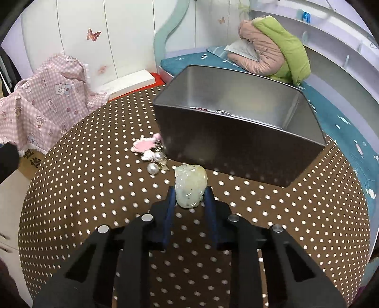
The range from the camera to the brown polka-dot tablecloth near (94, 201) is 0.124 meters.
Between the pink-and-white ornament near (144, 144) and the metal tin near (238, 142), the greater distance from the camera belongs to the pink-and-white ornament.
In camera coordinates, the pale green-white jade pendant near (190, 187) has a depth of 0.121 meters.
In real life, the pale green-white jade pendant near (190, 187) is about 0.039 meters long.
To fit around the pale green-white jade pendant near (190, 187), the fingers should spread 0.028 meters.
